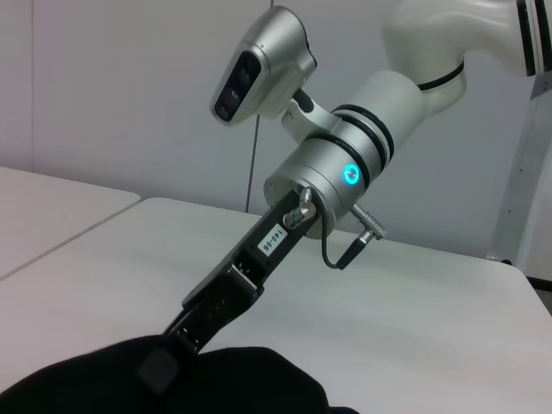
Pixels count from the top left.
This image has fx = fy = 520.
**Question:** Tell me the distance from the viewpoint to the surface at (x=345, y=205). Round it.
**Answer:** Looks like 0.38 m.

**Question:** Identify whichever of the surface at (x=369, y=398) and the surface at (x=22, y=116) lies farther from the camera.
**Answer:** the surface at (x=22, y=116)

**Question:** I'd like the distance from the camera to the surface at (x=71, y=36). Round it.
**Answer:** I'd estimate 0.83 m.

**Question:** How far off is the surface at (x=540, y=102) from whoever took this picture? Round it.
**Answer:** Somewhere near 1.70 m.

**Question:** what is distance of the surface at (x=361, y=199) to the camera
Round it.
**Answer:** I'd estimate 0.82 m.

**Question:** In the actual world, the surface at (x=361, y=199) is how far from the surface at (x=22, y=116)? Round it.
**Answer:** 0.58 m

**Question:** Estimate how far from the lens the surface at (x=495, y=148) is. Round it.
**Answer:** It's 0.77 m away.

